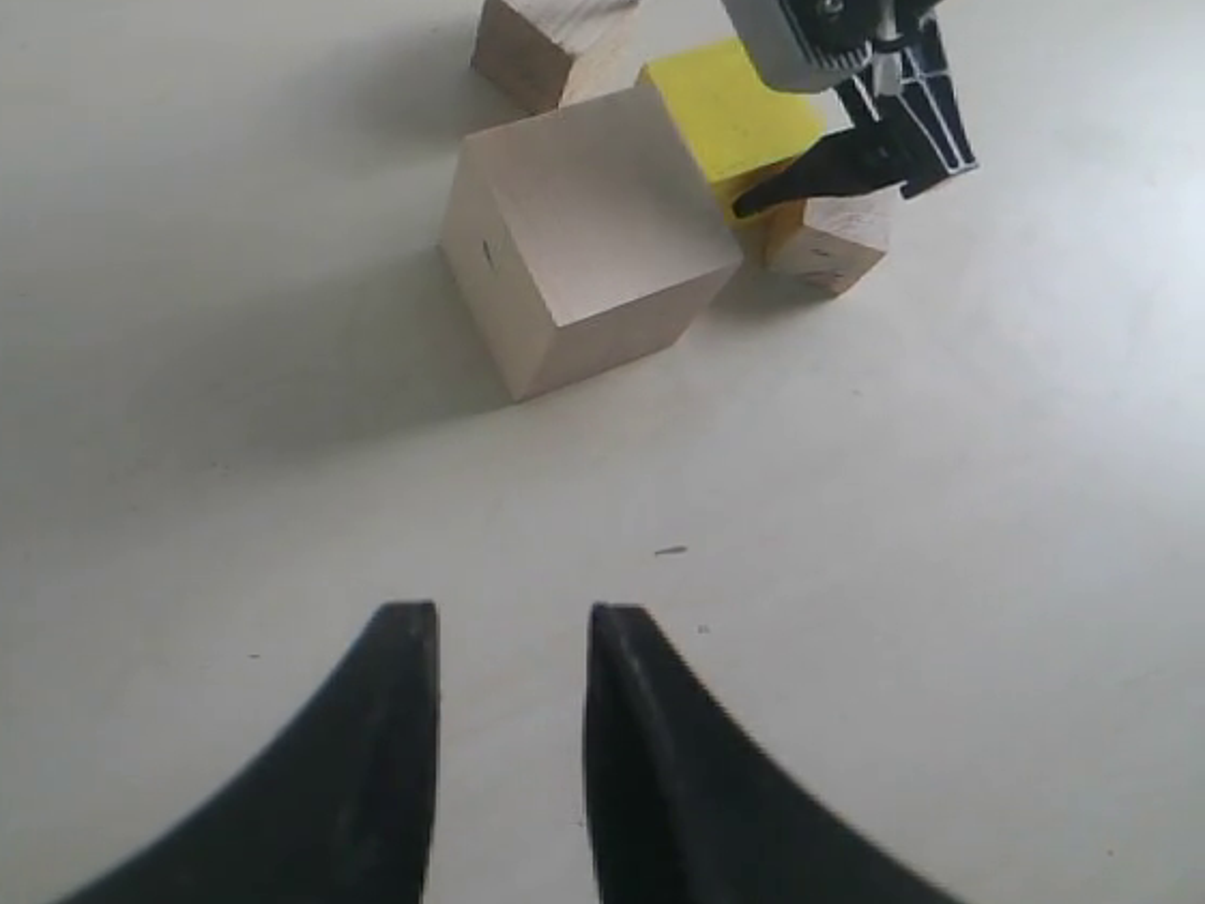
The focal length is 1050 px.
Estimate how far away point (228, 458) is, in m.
0.404
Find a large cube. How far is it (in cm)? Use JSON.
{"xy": [587, 239], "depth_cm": 37.3}
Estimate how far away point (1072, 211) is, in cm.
52.0
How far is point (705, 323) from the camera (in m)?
0.462
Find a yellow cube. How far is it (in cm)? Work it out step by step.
Location: (744, 127)
Edge pixels: (696, 49), (775, 167)
Span in the image = √((775 − 696)² + (167 − 49)²) = 142 px
Physical span ≈ 6.0 cm
Distance = focal length × physical span ÷ span in the image = 1050 × 6.0 ÷ 142 = 44.4 cm
